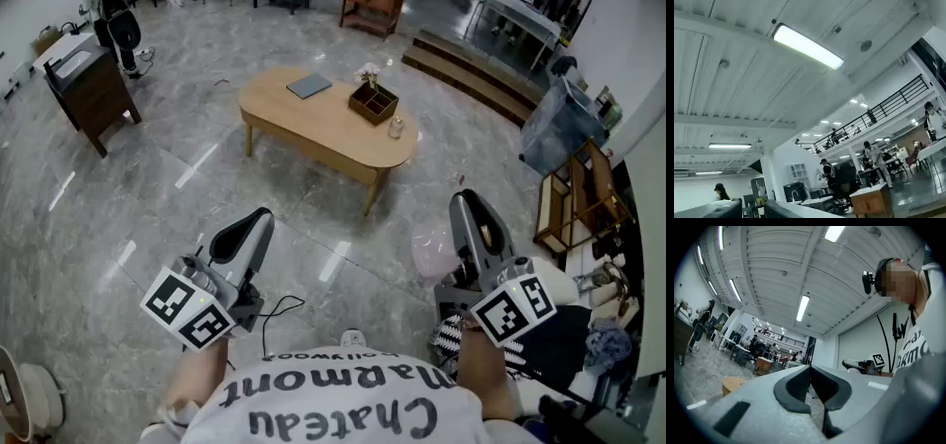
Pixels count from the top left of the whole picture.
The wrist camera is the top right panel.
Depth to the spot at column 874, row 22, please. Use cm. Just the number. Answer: 228.6
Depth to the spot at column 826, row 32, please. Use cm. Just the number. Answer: 211.6
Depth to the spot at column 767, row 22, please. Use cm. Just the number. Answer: 161.9
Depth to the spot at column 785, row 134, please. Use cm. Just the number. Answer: 444.5
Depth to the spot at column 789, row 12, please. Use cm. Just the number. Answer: 164.2
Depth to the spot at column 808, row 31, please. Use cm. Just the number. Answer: 198.3
